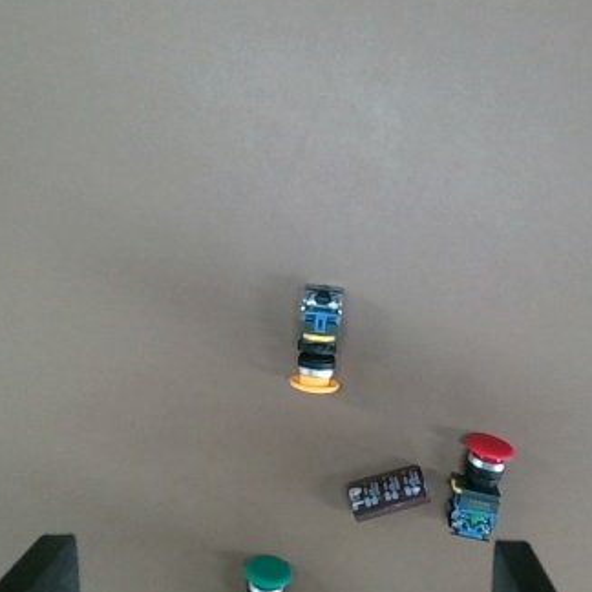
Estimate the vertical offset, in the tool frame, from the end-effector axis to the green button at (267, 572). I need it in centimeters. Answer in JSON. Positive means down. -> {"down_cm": 20.8}
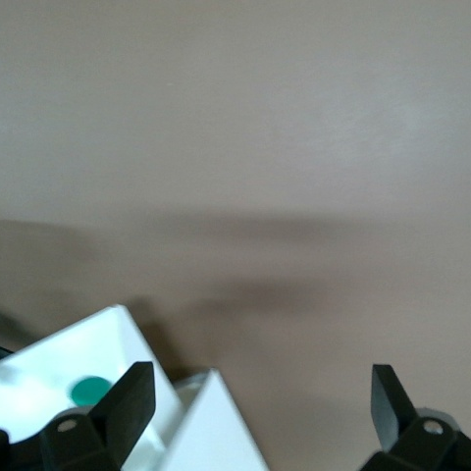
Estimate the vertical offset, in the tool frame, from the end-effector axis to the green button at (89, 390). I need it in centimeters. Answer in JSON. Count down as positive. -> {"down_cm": 13.4}
